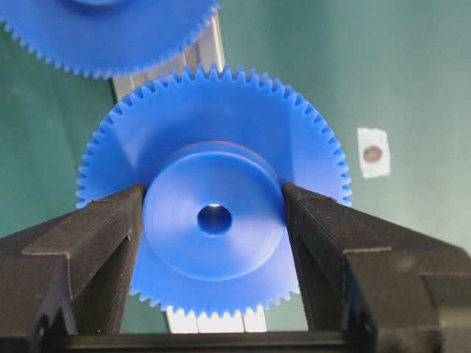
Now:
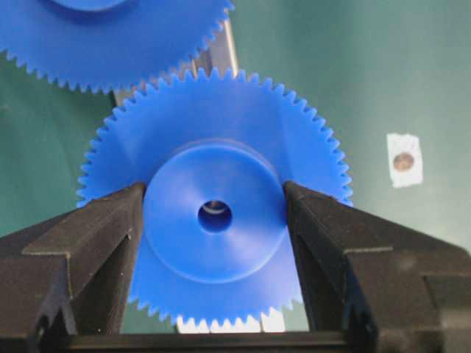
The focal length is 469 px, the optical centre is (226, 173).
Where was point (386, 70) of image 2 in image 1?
[358, 70]
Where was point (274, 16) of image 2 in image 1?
[259, 18]
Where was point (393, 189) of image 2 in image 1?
[363, 179]
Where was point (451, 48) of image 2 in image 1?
[416, 52]
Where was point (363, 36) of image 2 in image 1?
[338, 38]
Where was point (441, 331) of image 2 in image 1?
on the gripper
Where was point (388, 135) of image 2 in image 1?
[359, 130]
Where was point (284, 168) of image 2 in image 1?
moved
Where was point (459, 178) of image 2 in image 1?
[423, 171]
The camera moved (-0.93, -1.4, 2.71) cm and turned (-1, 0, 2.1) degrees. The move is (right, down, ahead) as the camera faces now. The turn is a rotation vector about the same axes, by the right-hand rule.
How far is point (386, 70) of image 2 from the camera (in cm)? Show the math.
Same point in image 1: (358, 70)
Lens distortion: small
With the camera's turn undone = (358, 70) rotated by (1, 0, -2.1) degrees = (355, 57)
Shift in x = 355 − 386 = -31 px
Pixels from centre = 355 − 226 = 129 px
Depth = (focal length × move right − pixels from centre × move ahead) ÷ shift = (469 × (-0.93) − 129 × 2.71) ÷ (-31) = (-436.17 − 349.59) ÷ (-31) = -785.76 ÷ (-31) = 25.3 cm
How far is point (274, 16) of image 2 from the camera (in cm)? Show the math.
Same point in image 1: (259, 18)
Lens distortion: small
With the camera's turn undone = (259, 18) rotated by (1, 0, -2.1) degrees = (253, 8)
Shift in x = 253 − 274 = -21 px
Pixels from centre = 253 − 226 = 27 px
Depth = (focal length × move right − pixels from centre × move ahead) ÷ shift = (469 × (-0.93) − 27 × 2.71) ÷ (-21) = (-436.17 − 73.17) ÷ (-21) = -509.34 ÷ (-21) = 24.3 cm
